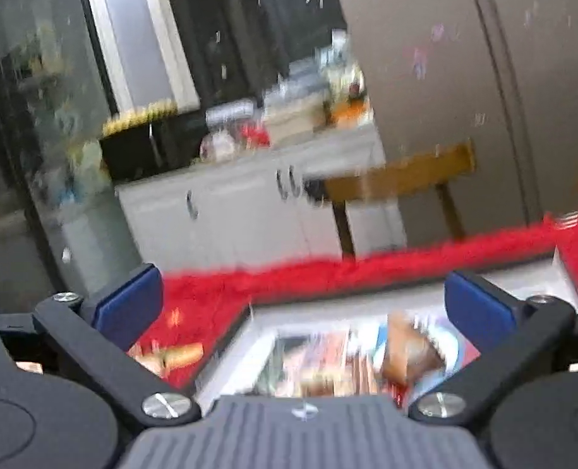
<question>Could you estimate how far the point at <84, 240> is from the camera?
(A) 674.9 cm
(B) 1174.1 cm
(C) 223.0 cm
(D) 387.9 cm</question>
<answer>(C) 223.0 cm</answer>
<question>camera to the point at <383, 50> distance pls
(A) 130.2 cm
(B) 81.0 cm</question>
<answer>(A) 130.2 cm</answer>
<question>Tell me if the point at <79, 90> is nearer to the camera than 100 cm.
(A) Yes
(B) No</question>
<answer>(B) No</answer>
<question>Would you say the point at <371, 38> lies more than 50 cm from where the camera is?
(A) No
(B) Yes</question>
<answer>(B) Yes</answer>
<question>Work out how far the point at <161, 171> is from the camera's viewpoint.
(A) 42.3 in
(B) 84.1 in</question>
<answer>(B) 84.1 in</answer>
